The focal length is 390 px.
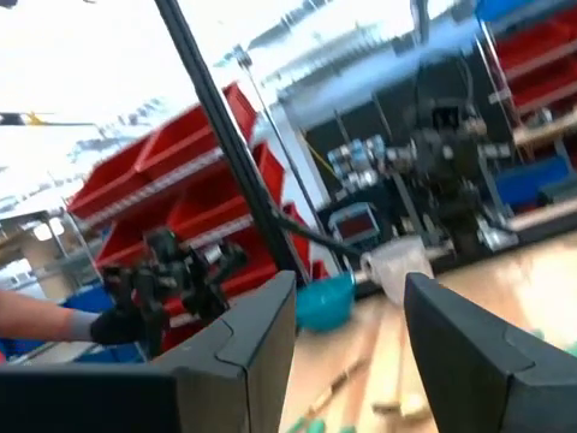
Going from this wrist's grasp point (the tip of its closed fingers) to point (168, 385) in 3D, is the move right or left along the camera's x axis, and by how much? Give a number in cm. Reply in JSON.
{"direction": "left", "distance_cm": 2.8}

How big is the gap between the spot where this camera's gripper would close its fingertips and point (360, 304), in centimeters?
70.5

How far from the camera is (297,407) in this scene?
52.6cm

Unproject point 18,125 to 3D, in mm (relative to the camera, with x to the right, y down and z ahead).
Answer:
(-1997, -673, 3000)

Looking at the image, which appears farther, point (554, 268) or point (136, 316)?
point (136, 316)

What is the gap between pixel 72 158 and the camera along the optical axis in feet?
11.327

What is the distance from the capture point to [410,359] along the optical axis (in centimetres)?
50.9

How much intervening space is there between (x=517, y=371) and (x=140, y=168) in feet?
6.611

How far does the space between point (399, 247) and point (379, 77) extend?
13.793 feet

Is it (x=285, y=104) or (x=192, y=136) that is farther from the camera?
(x=285, y=104)

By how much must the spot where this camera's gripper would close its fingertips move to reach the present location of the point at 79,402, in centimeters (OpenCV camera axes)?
(-3.7, -0.2, -7.2)

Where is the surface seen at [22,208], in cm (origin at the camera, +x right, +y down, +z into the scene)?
(-213.8, -6.3, 325.2)

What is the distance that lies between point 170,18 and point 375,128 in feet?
13.611

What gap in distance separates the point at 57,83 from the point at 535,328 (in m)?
3.699

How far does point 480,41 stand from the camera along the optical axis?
3.691m

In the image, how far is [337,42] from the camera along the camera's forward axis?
13.636 ft

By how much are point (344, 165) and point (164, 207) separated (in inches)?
51.64

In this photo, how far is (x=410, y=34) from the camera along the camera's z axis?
4.157 meters

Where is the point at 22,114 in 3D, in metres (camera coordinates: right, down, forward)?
(-2.003, -0.766, 3.048)

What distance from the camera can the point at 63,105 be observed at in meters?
3.356

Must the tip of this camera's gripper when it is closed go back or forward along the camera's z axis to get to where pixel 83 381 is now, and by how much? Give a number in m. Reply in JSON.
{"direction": "back", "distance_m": 0.072}

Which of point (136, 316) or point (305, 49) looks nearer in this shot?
point (136, 316)

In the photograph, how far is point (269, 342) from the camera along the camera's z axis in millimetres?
71

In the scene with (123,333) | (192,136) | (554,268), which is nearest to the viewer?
(554,268)

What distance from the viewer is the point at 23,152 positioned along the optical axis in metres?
3.227

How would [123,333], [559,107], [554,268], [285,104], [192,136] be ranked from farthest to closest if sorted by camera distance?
[285,104]
[559,107]
[192,136]
[123,333]
[554,268]

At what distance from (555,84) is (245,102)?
2857 mm
